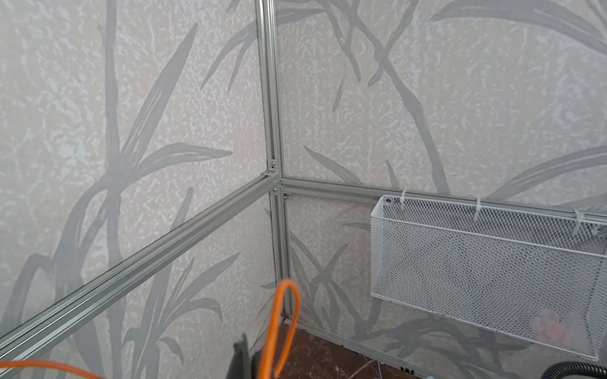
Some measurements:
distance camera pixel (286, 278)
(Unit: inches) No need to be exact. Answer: about 37 inches
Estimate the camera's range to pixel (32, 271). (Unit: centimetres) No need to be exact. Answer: about 36 centimetres
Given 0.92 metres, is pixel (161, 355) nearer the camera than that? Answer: yep
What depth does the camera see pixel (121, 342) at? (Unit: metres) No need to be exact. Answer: about 0.50 metres
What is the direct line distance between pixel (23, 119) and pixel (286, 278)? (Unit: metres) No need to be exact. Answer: about 0.74 metres
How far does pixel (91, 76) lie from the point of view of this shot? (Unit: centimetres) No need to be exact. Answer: about 40 centimetres
